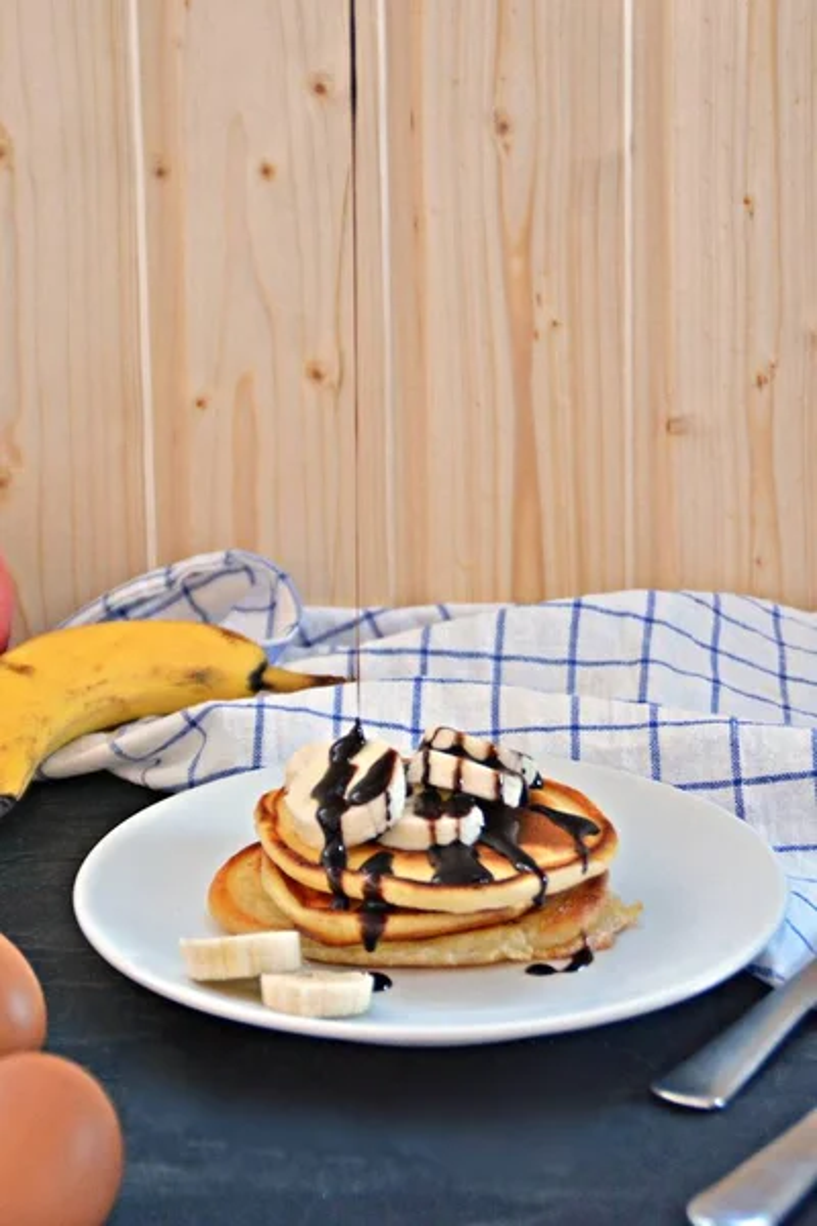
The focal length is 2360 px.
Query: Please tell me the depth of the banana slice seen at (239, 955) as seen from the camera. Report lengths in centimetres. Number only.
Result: 64.7
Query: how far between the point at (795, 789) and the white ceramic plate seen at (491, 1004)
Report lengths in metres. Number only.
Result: 0.213
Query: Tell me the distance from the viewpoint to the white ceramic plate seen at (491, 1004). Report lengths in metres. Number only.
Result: 0.650
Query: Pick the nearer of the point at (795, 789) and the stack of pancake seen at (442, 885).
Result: stack of pancake seen at (442, 885)
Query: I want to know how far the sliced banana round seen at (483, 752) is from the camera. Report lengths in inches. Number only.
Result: 29.2
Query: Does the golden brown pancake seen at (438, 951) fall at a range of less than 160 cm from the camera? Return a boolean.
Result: True
